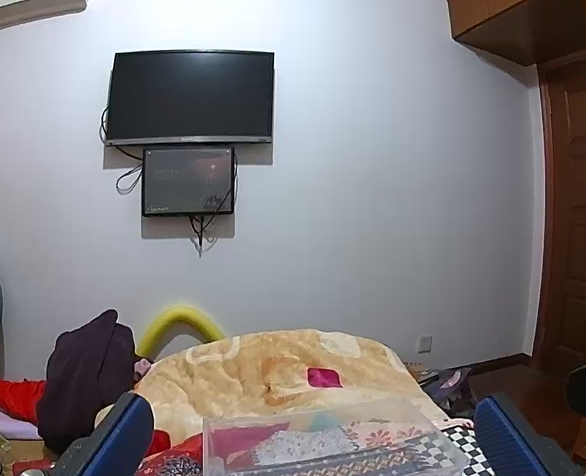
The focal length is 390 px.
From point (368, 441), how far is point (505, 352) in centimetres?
223.7

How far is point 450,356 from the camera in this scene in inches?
81.78

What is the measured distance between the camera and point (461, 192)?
2023mm

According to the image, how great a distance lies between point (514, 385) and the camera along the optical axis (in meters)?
1.93

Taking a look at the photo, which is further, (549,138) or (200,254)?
(549,138)

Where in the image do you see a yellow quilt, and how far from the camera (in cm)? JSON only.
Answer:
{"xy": [290, 378], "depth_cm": 90.3}

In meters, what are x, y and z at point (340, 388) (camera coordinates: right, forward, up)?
(0.111, 0.863, -0.356)

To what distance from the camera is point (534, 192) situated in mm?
2185

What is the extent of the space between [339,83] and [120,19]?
3.738ft

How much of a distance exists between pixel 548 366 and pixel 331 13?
2.46 meters

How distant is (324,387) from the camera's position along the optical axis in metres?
0.88

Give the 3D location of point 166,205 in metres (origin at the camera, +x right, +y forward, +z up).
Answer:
(-0.533, 1.570, 0.145)

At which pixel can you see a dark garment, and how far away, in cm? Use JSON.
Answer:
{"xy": [88, 371], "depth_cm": 84.3}

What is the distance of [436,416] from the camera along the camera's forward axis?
76.2 centimetres

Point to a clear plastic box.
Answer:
(327, 472)

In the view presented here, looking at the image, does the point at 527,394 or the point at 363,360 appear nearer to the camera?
the point at 363,360

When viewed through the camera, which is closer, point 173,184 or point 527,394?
point 173,184

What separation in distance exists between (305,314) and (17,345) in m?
1.45

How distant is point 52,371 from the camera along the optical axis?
842mm

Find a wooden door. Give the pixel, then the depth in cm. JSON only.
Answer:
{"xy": [576, 220], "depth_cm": 182.8}

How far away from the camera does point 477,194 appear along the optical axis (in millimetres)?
2054
